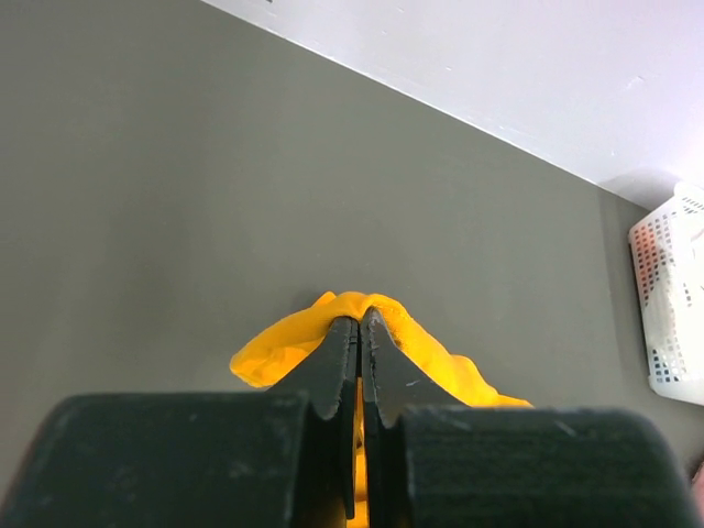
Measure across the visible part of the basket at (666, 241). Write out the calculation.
Physical size ≈ 29.5 cm
Opposite edges: (666, 202), (666, 396)
Apparent size = 396 − 202 = 194 px
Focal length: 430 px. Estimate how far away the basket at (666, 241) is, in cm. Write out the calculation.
Distance = focal length × physical size / apparent size = 430 × 29.5 / 194 = 65.4 cm
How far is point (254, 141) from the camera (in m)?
0.451
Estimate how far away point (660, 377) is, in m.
0.616
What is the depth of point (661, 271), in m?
0.643
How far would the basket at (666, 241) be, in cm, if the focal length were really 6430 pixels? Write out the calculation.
Distance = focal length × physical size / apparent size = 6430 × 29.5 / 194 = 977.8 cm
